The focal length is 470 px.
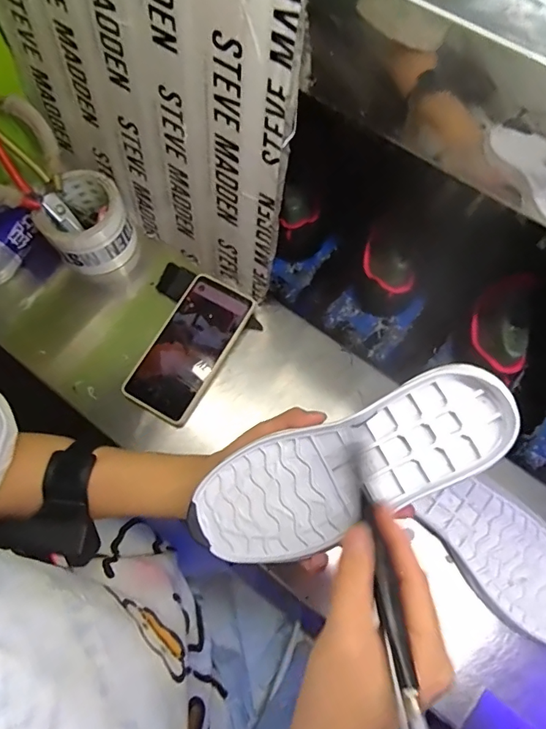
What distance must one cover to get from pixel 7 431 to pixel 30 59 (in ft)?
1.269

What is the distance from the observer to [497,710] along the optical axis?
0.425 meters

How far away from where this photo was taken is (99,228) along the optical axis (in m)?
0.523

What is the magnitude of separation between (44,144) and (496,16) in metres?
0.478

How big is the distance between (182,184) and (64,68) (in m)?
0.158

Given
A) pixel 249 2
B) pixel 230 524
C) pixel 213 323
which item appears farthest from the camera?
pixel 213 323

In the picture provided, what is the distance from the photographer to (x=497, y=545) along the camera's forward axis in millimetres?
467

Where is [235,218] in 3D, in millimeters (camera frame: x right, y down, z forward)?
(-37, -144, 467)

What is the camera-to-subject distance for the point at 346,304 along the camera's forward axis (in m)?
0.609

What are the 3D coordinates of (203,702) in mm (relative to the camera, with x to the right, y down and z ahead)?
(-64, 314, 438)

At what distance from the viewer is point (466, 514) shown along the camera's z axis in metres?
0.475

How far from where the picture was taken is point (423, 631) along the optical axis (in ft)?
0.802

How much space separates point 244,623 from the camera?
0.561 meters

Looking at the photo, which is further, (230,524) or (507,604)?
(507,604)

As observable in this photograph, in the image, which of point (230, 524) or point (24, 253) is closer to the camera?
point (230, 524)

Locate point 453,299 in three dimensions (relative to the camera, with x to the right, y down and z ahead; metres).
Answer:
(0.218, -0.078, 0.570)

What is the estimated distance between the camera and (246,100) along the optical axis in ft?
1.156

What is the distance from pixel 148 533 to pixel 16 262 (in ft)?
1.169

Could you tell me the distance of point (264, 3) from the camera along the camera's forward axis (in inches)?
11.41

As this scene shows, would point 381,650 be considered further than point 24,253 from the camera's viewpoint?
No

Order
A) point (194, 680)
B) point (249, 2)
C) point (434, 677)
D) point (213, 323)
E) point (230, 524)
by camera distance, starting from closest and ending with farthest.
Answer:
point (434, 677) → point (249, 2) → point (230, 524) → point (194, 680) → point (213, 323)

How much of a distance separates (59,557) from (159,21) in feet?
1.341

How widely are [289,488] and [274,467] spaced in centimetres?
1.9
